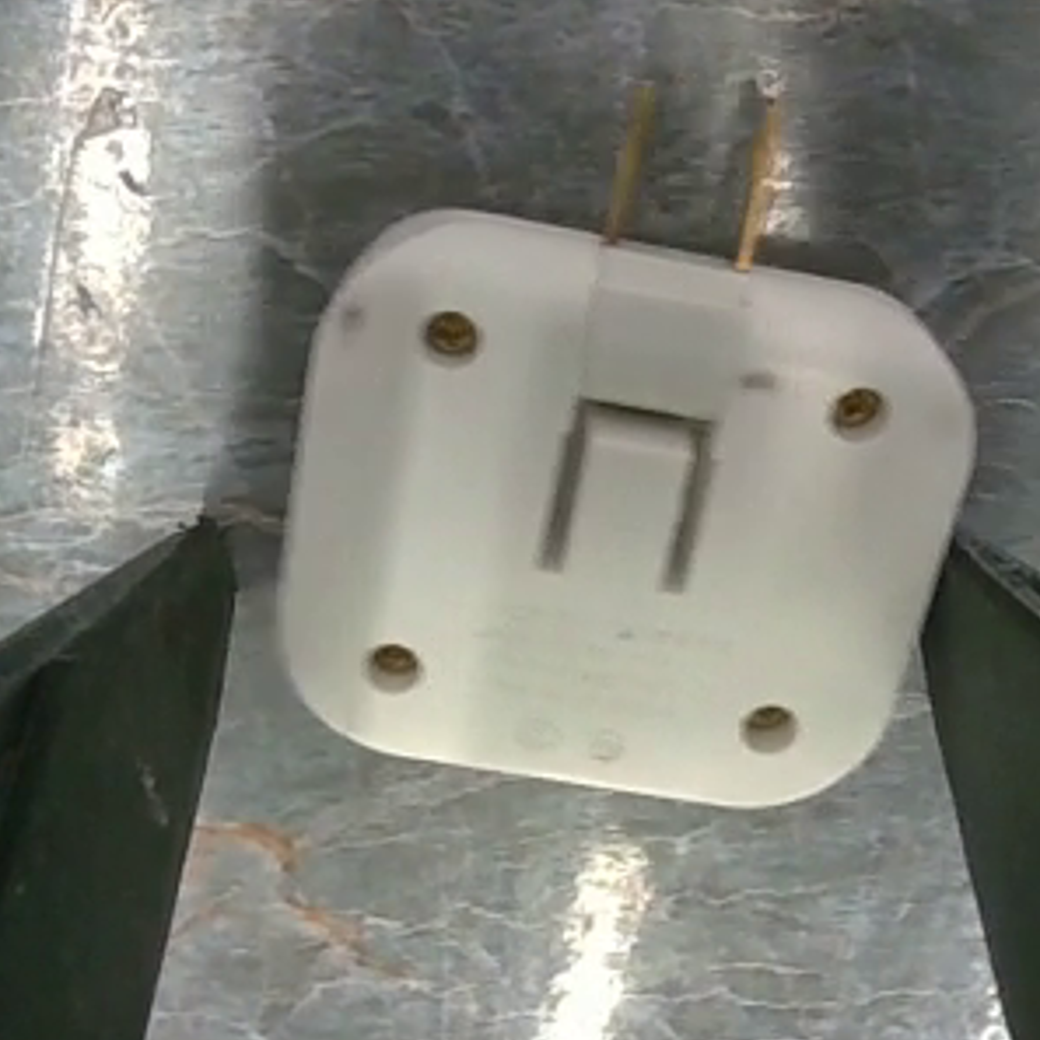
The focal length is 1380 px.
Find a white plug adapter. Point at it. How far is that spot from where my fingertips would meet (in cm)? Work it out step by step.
Where the fingertips would meet: pixel (574, 564), depth ≈ 14.9 cm
White plug adapter: pixel (621, 530), depth ≈ 13.5 cm
Ahead = object depth - fingertip depth = 13.5 - 14.9 = -1.4 cm
Right of the fingertips ≈ 0.5 cm
Down from the fingertips ≈ -0.5 cm
Distance = √(ahead² + right² + down²) = √((-1.4)² + 0.5² + (-0.5)²) = 1.6 cm
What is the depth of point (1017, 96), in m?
0.14
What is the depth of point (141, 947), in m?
0.12
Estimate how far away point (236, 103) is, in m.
0.14
